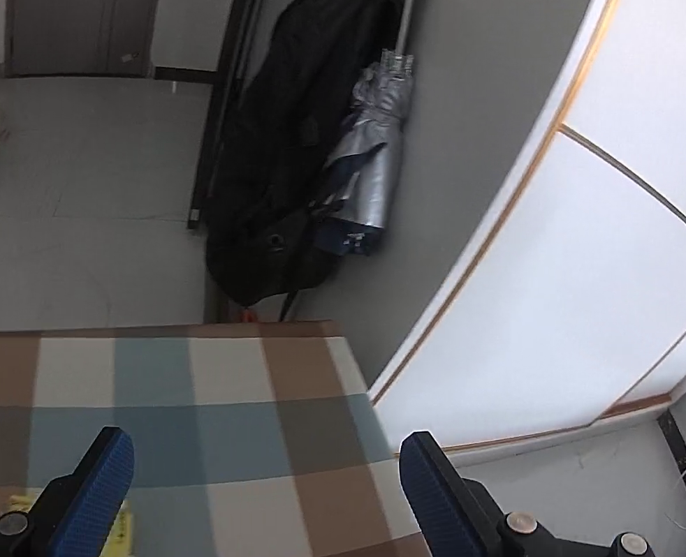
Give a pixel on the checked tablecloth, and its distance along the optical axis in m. x=236, y=424, 0.300 m
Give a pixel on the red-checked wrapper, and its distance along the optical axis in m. This image doesn't seem to have a red-checked wrapper in it.
